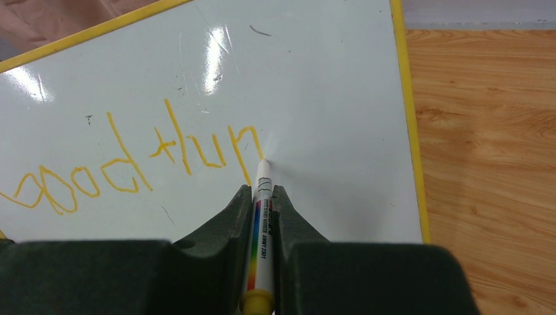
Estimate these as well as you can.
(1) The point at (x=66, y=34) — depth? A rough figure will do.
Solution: Approximately 13 inches
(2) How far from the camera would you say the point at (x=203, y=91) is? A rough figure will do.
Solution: Approximately 7 inches
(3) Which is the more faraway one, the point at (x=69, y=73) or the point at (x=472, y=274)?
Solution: The point at (x=472, y=274)
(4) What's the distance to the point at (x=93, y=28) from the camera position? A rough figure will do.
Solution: Approximately 7 inches
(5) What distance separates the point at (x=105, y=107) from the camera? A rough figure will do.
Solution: Approximately 8 inches
